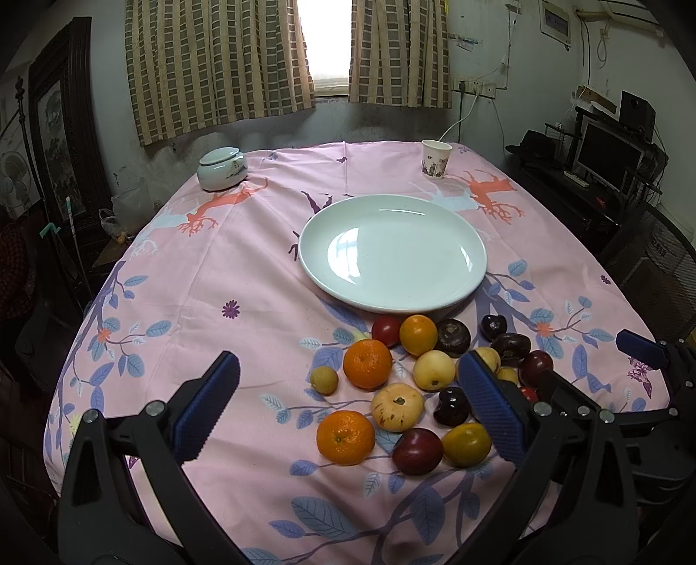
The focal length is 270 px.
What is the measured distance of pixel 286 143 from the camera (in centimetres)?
116.0

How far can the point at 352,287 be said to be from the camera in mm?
327

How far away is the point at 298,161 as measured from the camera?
0.683 metres

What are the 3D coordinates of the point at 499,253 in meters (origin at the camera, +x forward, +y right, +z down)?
(0.369, 0.236, -0.035)

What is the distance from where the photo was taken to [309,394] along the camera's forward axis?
0.227 metres

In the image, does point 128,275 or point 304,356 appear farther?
point 128,275

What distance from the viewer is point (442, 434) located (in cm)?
19.4

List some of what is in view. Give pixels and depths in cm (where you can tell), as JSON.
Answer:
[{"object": "paper cup", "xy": [436, 158], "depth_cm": 53.6}, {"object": "monitor", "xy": [609, 154]}, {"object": "white lidded ceramic jar", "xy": [222, 168], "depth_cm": 55.7}, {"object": "empty white plate", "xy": [392, 251], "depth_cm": 37.6}]

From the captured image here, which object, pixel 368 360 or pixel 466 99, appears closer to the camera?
pixel 368 360

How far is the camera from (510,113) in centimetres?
106.1

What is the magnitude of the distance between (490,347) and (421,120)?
4.091ft

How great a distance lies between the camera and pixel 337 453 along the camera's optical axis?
0.540 ft

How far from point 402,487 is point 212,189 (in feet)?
2.258

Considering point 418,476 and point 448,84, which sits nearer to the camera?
point 418,476

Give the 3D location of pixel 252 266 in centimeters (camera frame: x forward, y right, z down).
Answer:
(36.8, -13.8, -1.4)

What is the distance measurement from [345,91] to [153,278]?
1123 mm

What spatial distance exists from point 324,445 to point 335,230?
1.005ft

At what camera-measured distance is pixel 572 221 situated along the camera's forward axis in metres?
0.794
